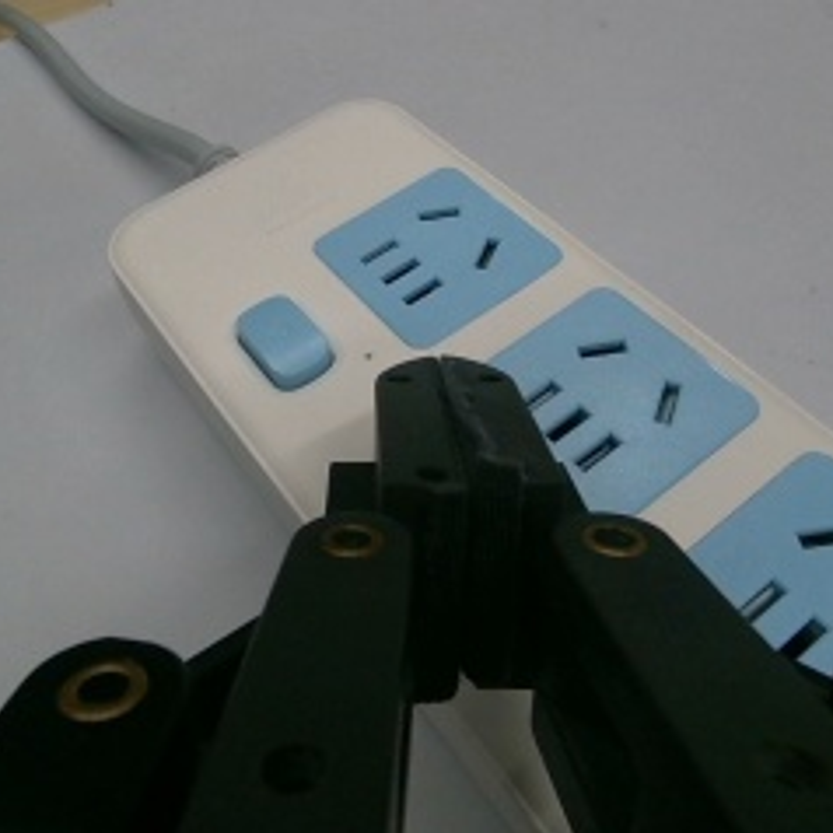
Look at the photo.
If the arm is centered on the blue switch and needs to be centered on the power strip, does it move right or left in the camera view?
right

In which direction, rightward or leftward from the camera, would a sideways sweep of the blue switch bring it into contact with the power strip?
rightward

